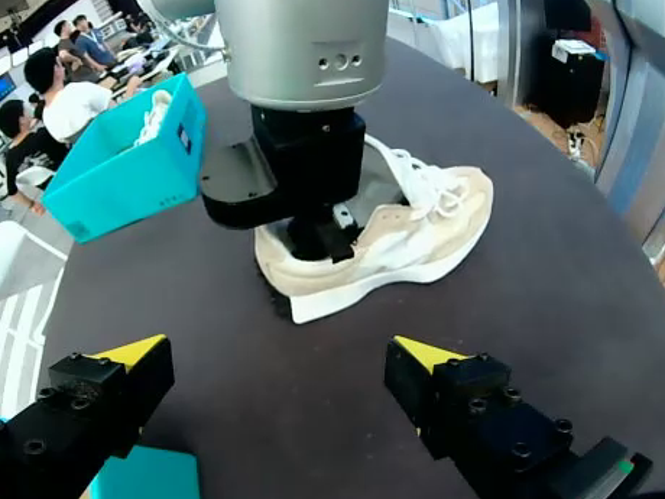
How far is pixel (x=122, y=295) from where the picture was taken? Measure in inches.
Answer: 15.2 in
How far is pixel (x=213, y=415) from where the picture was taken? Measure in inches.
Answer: 10.7 in
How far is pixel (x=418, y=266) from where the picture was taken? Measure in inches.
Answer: 12.2 in
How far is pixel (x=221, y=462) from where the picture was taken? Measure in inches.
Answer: 9.5 in
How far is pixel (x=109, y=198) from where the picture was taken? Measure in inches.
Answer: 16.8 in
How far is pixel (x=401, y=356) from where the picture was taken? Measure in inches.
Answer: 4.2 in
